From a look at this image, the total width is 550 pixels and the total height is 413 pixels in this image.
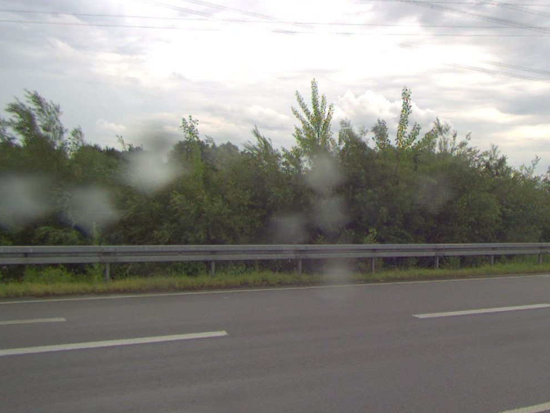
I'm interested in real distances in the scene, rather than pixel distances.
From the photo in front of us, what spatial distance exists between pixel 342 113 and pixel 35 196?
9.84 meters

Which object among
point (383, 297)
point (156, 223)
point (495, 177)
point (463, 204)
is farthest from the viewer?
point (495, 177)

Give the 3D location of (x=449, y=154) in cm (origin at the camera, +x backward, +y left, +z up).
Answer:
(-1821, -595, 173)

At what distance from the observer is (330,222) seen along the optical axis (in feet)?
56.9

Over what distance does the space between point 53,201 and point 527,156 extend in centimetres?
1896

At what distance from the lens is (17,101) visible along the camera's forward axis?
1566 centimetres

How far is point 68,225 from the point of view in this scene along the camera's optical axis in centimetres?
1466

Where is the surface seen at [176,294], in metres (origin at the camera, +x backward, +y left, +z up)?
(-9.96, 1.68, -1.47)

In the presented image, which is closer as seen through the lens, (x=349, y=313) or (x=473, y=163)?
(x=349, y=313)

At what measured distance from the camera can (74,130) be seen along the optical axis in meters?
15.5

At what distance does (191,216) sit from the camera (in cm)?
1531

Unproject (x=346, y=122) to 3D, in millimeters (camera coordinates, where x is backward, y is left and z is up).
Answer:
(-19412, -2578, 2848)

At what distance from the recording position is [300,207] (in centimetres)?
1853

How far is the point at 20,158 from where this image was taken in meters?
14.3

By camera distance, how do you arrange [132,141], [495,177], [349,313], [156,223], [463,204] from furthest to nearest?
1. [495,177]
2. [463,204]
3. [132,141]
4. [156,223]
5. [349,313]

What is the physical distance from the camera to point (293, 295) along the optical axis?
9645 mm

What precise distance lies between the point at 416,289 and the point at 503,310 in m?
2.37

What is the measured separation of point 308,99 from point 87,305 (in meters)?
13.0

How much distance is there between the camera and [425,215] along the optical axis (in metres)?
18.2

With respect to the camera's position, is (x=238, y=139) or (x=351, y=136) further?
(x=238, y=139)

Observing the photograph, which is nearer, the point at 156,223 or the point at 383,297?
the point at 383,297

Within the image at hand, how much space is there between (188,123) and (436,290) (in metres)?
8.73

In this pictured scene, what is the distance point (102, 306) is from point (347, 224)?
31.3 ft
